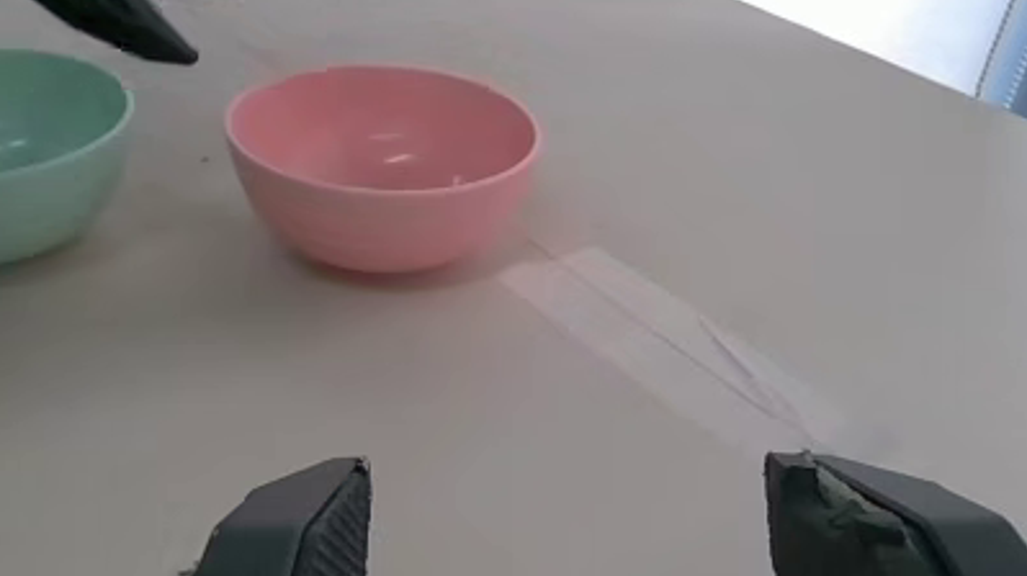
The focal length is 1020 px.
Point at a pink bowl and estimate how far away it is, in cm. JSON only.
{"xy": [384, 171], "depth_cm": 47.5}
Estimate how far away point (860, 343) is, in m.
0.422
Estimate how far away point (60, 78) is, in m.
0.447
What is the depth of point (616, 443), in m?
0.357
